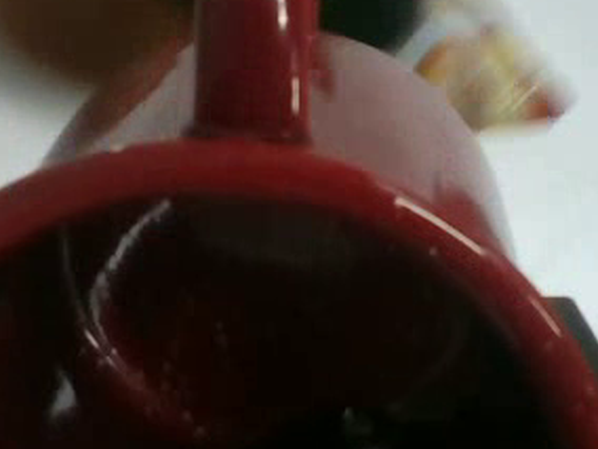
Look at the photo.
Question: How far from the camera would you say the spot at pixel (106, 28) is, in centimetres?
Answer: 46.6 centimetres.

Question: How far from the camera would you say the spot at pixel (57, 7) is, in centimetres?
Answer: 46.3 centimetres.

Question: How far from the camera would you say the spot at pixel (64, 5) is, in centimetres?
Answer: 46.4 centimetres.

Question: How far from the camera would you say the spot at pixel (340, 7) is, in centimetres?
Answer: 40.1 centimetres.

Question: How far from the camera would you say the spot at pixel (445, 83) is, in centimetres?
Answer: 45.8 centimetres.

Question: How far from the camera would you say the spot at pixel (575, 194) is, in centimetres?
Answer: 49.4 centimetres.

